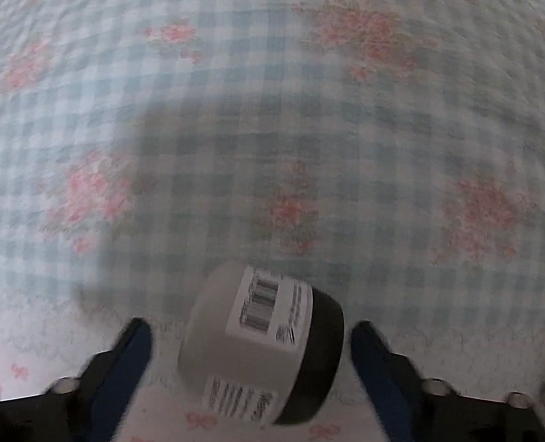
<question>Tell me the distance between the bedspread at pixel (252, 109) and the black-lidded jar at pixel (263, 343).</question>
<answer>10.5 cm</answer>
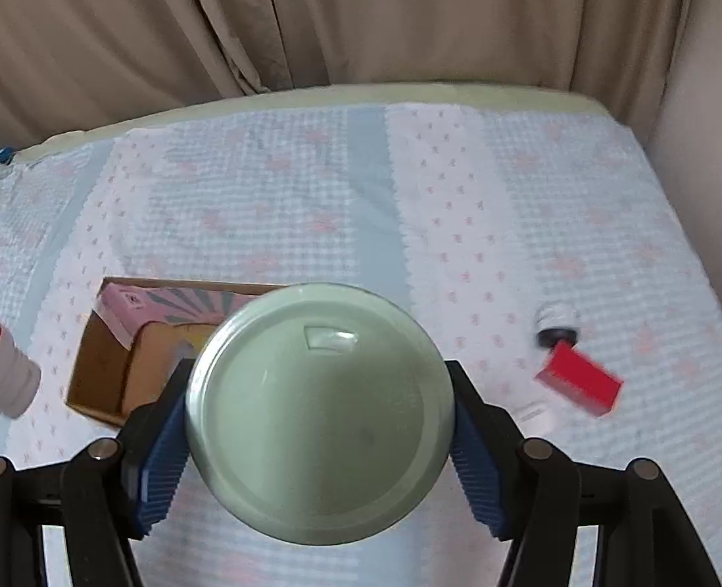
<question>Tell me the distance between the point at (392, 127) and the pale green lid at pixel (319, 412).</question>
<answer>62.0 cm</answer>
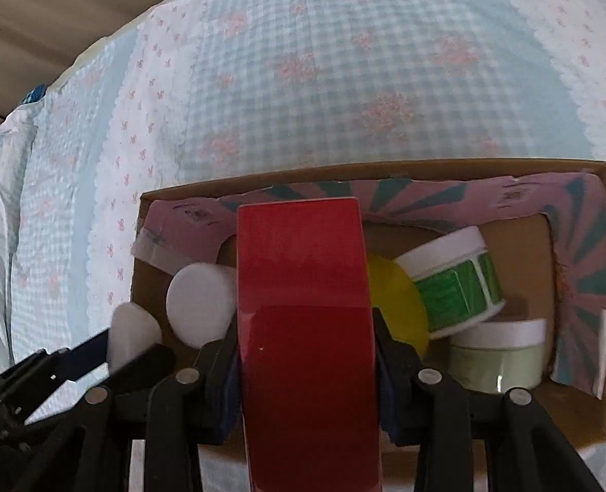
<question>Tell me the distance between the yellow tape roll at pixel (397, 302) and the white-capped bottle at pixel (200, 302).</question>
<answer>10.6 cm</answer>
